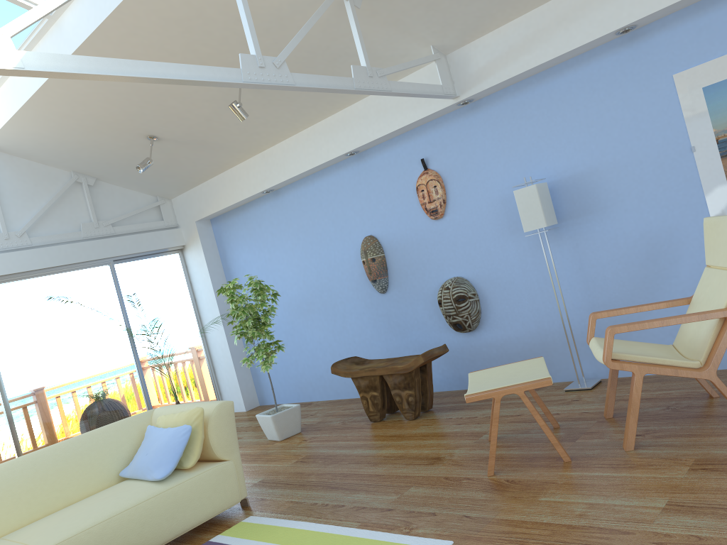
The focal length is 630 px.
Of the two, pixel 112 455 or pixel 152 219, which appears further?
pixel 152 219

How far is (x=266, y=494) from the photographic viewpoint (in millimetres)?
3881

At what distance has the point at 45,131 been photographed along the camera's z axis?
569 centimetres

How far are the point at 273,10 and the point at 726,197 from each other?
306 centimetres

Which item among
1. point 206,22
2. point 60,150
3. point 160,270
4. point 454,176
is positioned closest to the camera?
point 206,22

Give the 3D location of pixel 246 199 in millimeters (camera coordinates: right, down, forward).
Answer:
(-1202, -749, 6480)

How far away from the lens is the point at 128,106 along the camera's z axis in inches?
208

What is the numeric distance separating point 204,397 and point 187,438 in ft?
12.4

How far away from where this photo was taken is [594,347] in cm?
346

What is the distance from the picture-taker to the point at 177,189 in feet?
22.9

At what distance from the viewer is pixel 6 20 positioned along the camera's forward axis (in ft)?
15.4

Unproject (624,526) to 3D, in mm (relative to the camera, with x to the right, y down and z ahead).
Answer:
(978, 954, 2360)

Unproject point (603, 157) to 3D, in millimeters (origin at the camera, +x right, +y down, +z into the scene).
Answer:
(1604, -770, 4201)

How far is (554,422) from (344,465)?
1344mm

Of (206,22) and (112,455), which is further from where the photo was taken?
(206,22)

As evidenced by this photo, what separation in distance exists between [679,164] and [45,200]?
5.67 metres

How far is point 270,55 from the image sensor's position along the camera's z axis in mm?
4602

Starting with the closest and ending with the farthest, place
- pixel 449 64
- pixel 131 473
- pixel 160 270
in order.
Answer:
1. pixel 131 473
2. pixel 449 64
3. pixel 160 270

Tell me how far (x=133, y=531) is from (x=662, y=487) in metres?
2.48

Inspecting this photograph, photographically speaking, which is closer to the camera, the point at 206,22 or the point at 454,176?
the point at 206,22

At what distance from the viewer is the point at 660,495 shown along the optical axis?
2.53 metres

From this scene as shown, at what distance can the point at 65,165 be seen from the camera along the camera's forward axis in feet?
20.9

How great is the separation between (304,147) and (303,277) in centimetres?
133
